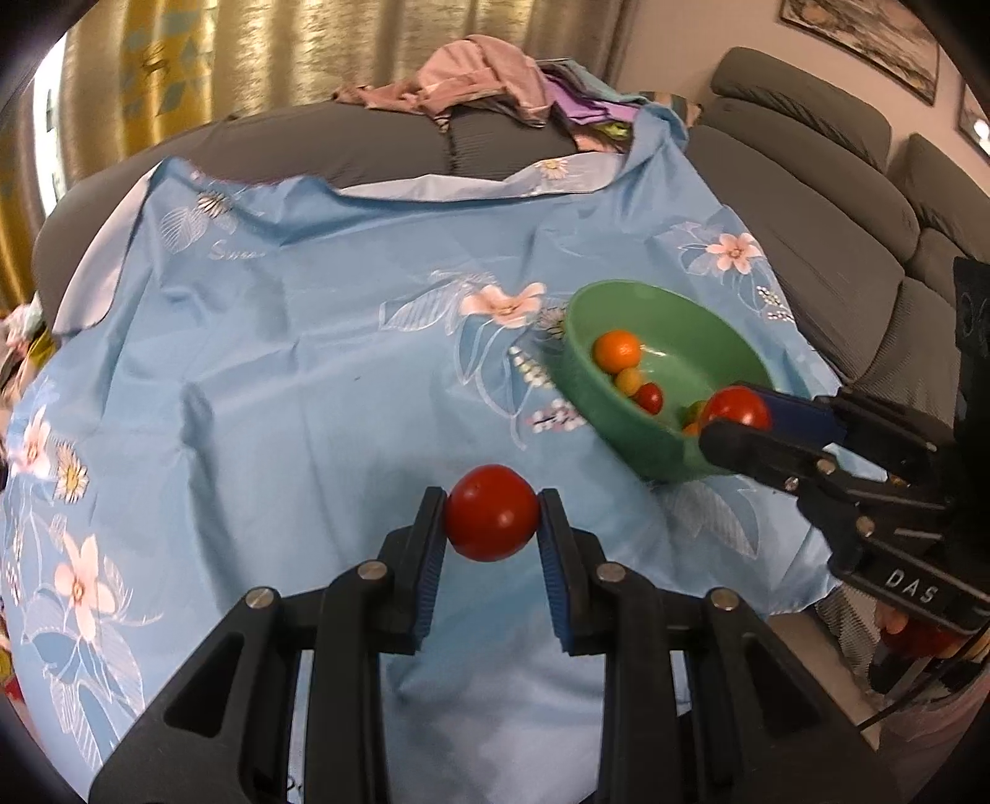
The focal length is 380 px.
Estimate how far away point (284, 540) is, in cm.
21.4
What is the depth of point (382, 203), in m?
0.51
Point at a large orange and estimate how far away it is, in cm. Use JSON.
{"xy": [617, 350], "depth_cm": 34.5}
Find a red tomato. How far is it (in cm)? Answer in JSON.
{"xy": [493, 509], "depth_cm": 10.3}
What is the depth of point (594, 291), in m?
0.33
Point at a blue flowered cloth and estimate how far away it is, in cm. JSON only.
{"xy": [276, 361], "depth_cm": 28.5}
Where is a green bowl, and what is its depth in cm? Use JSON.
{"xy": [692, 353], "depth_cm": 36.9}
